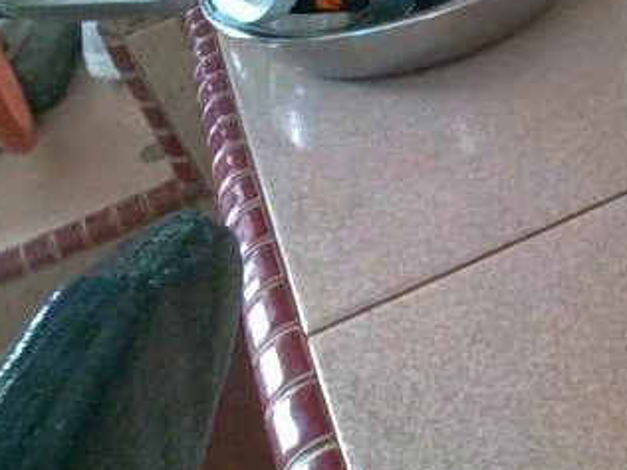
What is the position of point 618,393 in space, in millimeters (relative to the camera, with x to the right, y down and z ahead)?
(60, 32, 154)

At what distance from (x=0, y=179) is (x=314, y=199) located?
1.213 feet

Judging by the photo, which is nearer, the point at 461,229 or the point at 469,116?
the point at 461,229

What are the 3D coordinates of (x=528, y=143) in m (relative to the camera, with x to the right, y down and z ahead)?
(0.061, -0.026, 0.223)

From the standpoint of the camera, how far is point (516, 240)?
0.647 feet

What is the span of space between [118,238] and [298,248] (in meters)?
0.273

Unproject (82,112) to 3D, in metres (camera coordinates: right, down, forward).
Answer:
(-0.157, -0.086, 0.579)

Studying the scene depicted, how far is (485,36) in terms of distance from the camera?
0.877 ft

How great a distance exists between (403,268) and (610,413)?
6.9 cm

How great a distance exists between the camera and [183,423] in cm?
8.2

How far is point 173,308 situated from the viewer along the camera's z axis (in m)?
0.080

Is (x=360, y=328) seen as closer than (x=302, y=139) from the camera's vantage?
Yes

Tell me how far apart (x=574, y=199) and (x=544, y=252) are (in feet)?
0.065

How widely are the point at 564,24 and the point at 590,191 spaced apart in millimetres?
90

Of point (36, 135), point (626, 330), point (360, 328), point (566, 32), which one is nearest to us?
point (626, 330)

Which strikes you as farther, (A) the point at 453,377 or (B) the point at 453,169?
(B) the point at 453,169

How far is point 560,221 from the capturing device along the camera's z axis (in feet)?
0.643

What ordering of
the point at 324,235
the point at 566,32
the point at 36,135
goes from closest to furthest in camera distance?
the point at 324,235 < the point at 566,32 < the point at 36,135

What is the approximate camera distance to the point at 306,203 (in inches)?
9.53

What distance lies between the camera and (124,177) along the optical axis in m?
0.497

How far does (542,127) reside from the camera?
0.226m

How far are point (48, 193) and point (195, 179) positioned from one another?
10.3 centimetres

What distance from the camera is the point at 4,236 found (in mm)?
499
